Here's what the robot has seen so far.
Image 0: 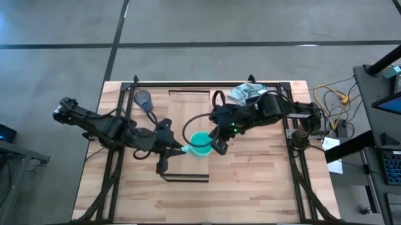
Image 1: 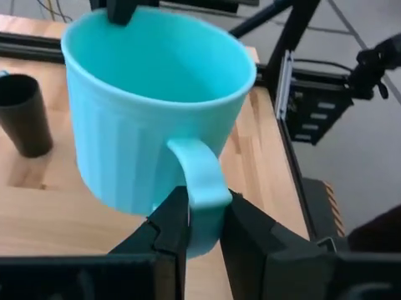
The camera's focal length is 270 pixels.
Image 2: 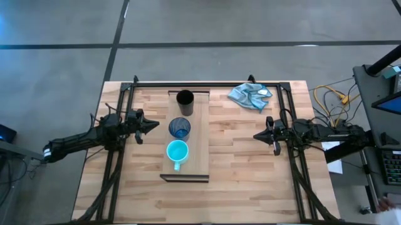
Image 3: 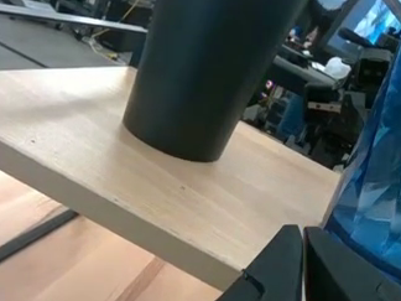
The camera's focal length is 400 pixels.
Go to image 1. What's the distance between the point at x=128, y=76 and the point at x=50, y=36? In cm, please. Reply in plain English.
The real-world distance between the point at x=128, y=76 and the point at x=50, y=36 is approximately 58.7 centimetres.
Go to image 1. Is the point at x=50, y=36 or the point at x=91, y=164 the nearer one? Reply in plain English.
Depth-wise, of the point at x=50, y=36 and the point at x=91, y=164, the nearer is the point at x=91, y=164.
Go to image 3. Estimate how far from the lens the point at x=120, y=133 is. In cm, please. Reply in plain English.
The point at x=120, y=133 lies at roughly 22.9 centimetres from the camera.
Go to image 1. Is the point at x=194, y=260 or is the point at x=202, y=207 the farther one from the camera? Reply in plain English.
As for the point at x=194, y=260 and the point at x=202, y=207, the farther away is the point at x=194, y=260.
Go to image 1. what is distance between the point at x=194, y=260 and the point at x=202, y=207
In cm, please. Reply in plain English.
Measured point to point, the point at x=194, y=260 and the point at x=202, y=207 are 18.8 centimetres apart.
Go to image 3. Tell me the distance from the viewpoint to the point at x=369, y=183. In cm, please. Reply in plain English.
The point at x=369, y=183 appears at a camera distance of 17.7 centimetres.
